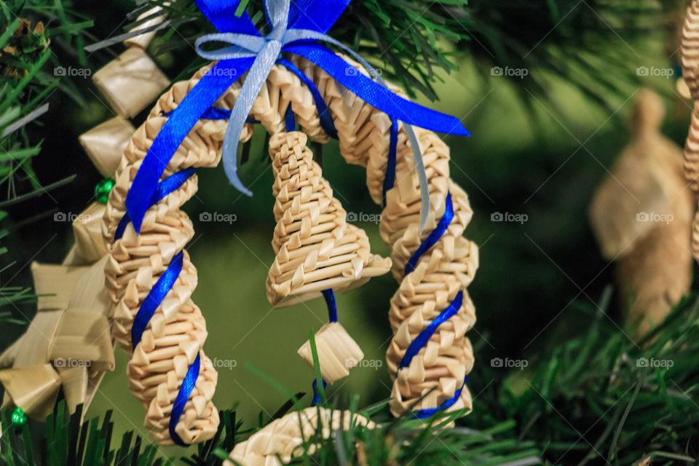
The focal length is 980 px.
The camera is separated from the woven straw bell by 255 millimeters.
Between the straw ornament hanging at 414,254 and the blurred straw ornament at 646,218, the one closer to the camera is the straw ornament hanging.
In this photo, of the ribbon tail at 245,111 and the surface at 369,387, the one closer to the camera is the ribbon tail at 245,111.
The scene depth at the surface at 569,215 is 342 millimeters.
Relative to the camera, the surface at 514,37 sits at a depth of 315 millimeters.
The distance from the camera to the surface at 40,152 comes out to 308 millimeters.
